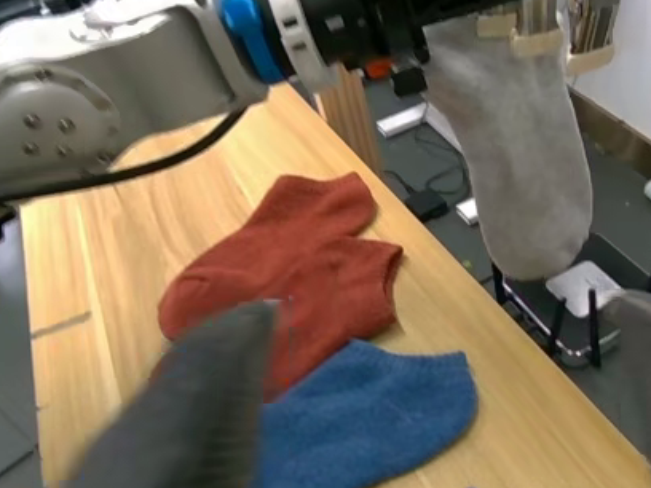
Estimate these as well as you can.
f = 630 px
Seen from the camera, point (x=74, y=74) lies at a depth of 0.251 meters.
Seen from the camera, point (x=332, y=206) lies at a depth of 0.501 meters.
Seen from the camera, point (x=86, y=353) lies at a depth of 0.459 meters.
